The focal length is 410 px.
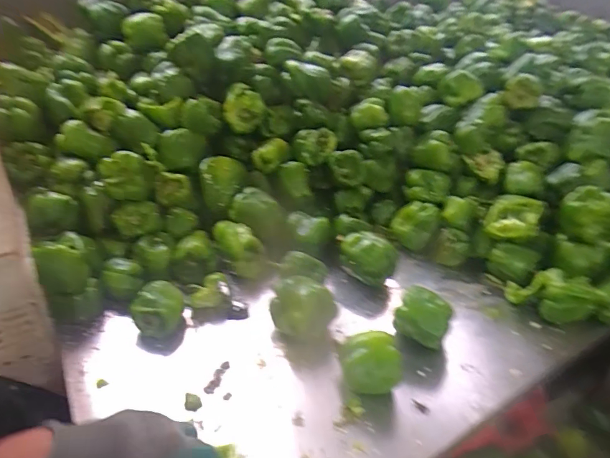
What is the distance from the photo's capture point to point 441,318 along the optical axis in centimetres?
62.9

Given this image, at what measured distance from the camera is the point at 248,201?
0.79 m

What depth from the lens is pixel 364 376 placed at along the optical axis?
1.799ft

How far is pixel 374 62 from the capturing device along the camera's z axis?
968mm

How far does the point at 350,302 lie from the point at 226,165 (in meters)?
0.36

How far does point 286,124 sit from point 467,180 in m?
0.41

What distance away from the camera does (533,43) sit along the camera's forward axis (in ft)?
3.44

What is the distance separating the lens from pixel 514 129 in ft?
3.04

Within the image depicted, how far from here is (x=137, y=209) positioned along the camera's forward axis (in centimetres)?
74.1

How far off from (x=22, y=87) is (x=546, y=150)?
3.510 ft

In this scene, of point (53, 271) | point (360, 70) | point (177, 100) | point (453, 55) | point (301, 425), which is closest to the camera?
point (301, 425)

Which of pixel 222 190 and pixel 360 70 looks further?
pixel 360 70

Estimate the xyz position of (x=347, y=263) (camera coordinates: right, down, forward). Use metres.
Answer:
(0.079, 0.064, 0.760)

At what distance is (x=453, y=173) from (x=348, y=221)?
28.2 cm

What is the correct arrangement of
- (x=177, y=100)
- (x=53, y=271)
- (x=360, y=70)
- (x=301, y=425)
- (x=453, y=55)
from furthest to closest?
(x=453, y=55) → (x=360, y=70) → (x=177, y=100) → (x=53, y=271) → (x=301, y=425)

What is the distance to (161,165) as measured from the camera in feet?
2.55

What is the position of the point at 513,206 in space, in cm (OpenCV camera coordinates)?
(41.0, -4.3, 80.5)

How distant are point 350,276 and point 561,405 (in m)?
0.66

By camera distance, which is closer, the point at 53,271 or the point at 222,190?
the point at 53,271

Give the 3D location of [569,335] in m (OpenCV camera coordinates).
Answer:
(0.445, 0.180, 0.690)

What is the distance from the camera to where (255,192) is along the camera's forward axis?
0.80m

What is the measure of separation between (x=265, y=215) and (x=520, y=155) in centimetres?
57.9
